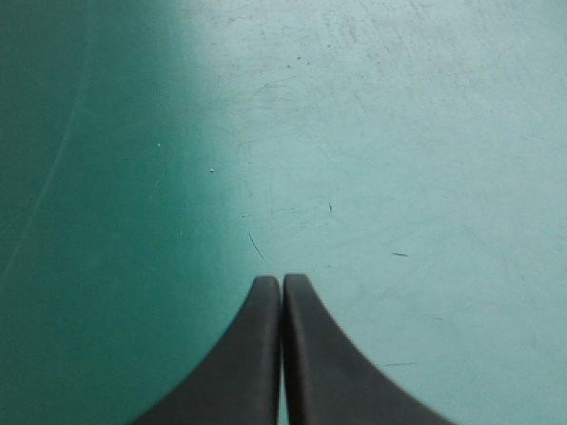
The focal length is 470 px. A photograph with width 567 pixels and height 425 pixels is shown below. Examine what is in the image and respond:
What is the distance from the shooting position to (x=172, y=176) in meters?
0.300

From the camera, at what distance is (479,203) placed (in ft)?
0.989

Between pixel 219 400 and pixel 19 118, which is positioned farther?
pixel 19 118

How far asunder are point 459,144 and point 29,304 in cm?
28.3

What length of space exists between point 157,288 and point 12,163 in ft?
0.432

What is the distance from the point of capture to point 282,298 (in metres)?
0.104

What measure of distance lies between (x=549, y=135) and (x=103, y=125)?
311 millimetres

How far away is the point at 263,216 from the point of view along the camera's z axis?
28.8cm

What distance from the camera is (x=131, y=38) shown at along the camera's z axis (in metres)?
0.366

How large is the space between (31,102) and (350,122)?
0.735 feet

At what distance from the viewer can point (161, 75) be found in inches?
13.64

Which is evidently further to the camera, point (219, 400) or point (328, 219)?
point (328, 219)

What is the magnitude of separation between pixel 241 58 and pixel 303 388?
0.327 m

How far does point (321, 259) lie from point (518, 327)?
11.0 cm

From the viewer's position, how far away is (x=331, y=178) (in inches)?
12.04

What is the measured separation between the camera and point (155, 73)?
0.347m

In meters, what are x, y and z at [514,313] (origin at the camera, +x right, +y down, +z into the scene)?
(0.126, 0.055, 0.265)

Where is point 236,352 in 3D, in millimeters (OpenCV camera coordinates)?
(-8, 24, 82)

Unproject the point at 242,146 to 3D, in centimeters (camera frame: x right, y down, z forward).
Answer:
(-2.8, -4.5, 31.6)

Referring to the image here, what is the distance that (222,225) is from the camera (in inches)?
11.14

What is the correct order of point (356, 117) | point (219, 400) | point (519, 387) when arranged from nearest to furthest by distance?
point (219, 400) < point (519, 387) < point (356, 117)

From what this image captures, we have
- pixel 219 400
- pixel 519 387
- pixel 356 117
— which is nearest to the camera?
pixel 219 400

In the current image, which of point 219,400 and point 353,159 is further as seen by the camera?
point 353,159
